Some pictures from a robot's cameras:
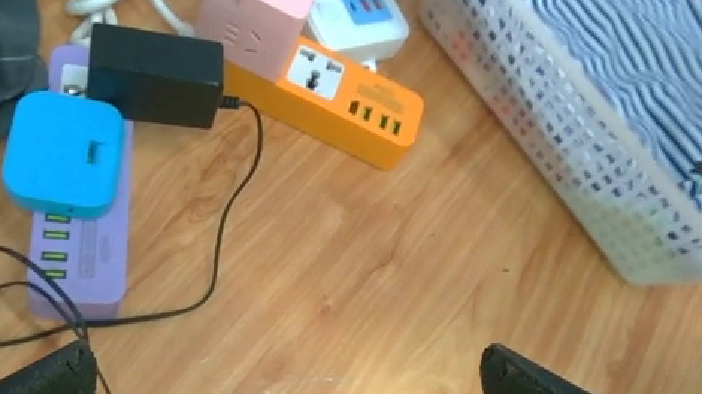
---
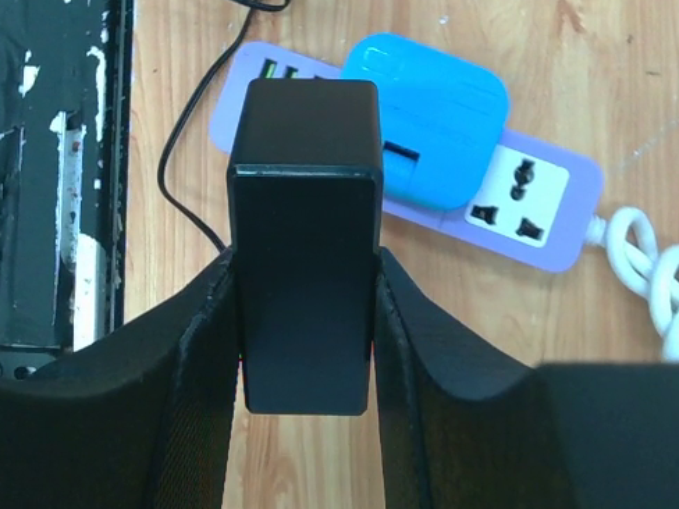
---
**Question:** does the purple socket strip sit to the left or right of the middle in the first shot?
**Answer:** Left.

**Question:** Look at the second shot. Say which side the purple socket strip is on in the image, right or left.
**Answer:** Right.

